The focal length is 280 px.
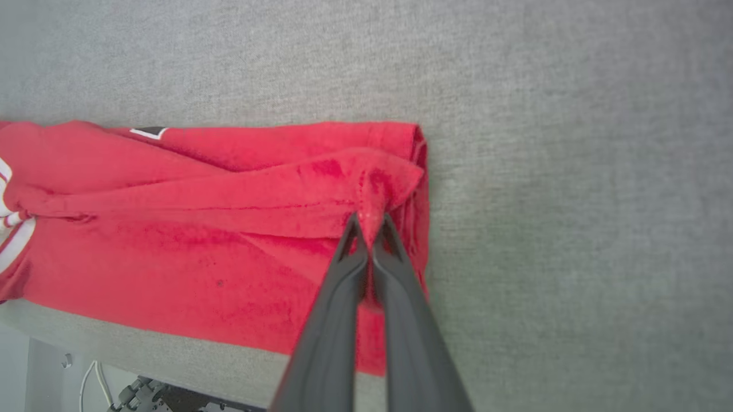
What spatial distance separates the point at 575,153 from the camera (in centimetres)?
11.3

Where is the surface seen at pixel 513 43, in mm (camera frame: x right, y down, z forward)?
(64, -69, 120)

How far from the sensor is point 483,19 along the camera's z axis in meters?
0.12

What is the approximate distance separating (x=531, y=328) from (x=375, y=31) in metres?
0.15

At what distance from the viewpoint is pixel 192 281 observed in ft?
0.54

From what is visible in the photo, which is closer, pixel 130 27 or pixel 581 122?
pixel 581 122

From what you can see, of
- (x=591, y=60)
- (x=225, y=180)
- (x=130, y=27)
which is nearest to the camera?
(x=591, y=60)

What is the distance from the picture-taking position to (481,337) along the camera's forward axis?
0.403 feet

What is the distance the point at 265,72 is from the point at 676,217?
0.20 m

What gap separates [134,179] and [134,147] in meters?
0.02

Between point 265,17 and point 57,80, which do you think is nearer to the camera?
point 265,17

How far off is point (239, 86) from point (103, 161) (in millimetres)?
103

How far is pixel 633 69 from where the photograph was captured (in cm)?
10.8

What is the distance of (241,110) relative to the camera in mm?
157

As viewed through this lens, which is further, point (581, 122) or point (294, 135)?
point (294, 135)

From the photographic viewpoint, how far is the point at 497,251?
0.12 m

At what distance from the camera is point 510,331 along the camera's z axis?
119 mm

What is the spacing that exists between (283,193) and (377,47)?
0.276ft

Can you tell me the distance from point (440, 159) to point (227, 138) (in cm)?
11.4

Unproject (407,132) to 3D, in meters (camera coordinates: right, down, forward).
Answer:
(0.018, -0.029, 0.118)

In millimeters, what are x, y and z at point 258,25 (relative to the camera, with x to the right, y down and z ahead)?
(-61, -101, 158)

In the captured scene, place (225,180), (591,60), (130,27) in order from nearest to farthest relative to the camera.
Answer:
(591,60)
(225,180)
(130,27)

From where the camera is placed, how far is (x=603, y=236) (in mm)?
110
